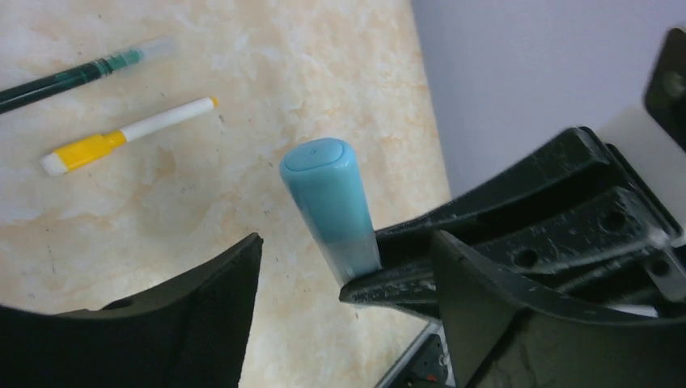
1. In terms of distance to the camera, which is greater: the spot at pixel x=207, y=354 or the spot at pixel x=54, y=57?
The spot at pixel x=54, y=57.
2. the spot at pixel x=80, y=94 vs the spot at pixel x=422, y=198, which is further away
The spot at pixel x=422, y=198.
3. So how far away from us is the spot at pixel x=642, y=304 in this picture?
139 mm.
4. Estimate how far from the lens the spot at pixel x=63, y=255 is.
189 mm.
